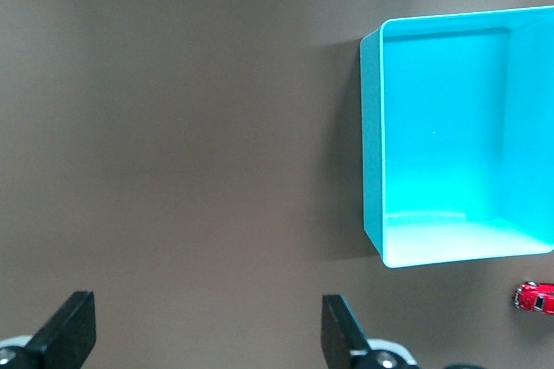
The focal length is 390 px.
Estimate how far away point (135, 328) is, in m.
0.636
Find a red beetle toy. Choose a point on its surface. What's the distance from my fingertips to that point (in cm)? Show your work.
Where the fingertips would meet: at (212, 302), depth: about 16.4 cm
Red beetle toy: at (535, 297), depth: about 62.8 cm
Forward = object depth - fingertip depth = 62.8 - 16.4 = 46.4 cm
Right of the fingertips: about 49.9 cm
Down from the fingertips: about 16.4 cm
Straight-line distance = sqrt(forward^2 + right^2 + down^2) = sqrt(46.4^2 + 49.9^2 + 16.4^2) = 70.1 cm
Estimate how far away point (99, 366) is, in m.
0.649
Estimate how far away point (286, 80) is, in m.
0.564
